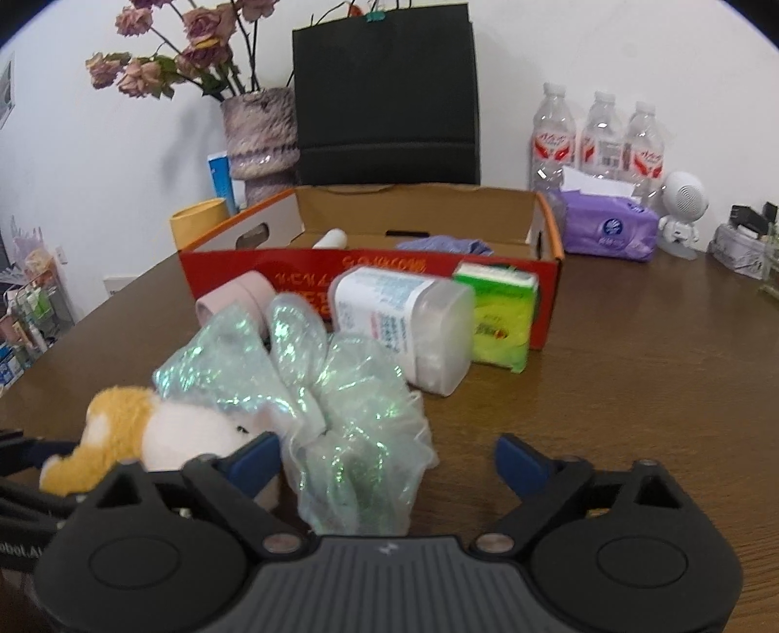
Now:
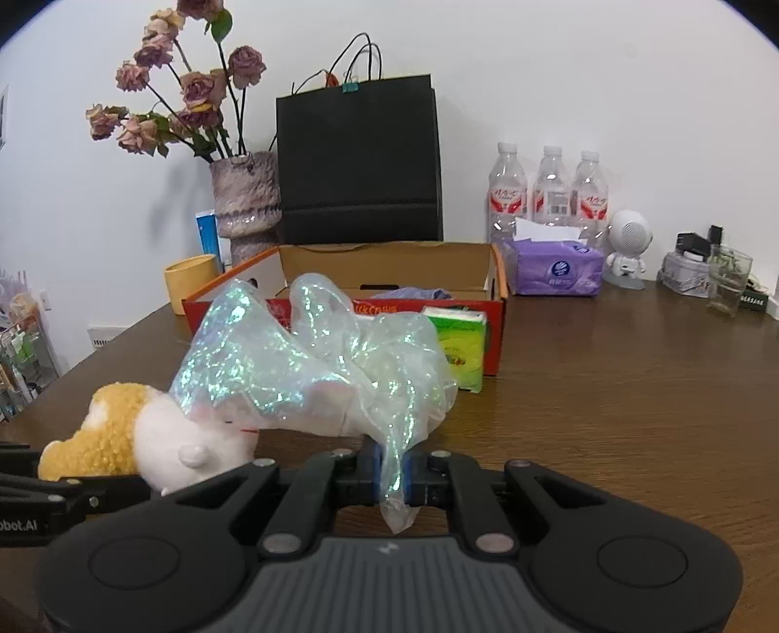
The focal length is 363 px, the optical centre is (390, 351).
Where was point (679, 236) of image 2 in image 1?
[734, 208]
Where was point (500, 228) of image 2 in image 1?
[544, 176]
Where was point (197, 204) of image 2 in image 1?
[211, 147]
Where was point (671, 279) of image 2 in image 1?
[723, 253]
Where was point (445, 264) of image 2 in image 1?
[483, 211]
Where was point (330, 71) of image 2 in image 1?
[352, 2]
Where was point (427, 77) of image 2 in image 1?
[464, 6]
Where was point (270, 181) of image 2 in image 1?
[288, 119]
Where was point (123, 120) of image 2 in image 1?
[125, 65]
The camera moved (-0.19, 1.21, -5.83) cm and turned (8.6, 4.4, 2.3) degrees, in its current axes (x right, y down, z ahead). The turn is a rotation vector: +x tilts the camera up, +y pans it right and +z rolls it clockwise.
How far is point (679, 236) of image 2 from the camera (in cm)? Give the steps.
In image 1: (734, 208)
Lens distortion: too large to triangulate
Depth ≈ 50.8 cm
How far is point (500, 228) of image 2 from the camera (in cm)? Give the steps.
In image 1: (544, 176)
Lens distortion: too large to triangulate
Depth ≈ 55.5 cm
